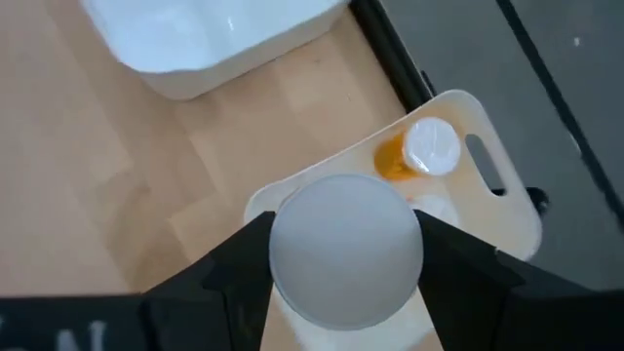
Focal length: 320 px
**Question:** From this view, does the round white cap seen at (345, 244) appear narrower than 4 inches?
**Answer:** yes

**Question:** Is the bottle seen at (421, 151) broader than 0.62 inches?
**Answer:** yes

**Question:** What should the robot do to move the bottle seen at (421, 151) to where the round white cap seen at (345, 244) is? Give the distances along the camera's left/right, up/down and forward/back.
**Answer:** left 2.8 inches, down 1.4 inches, back 5.6 inches

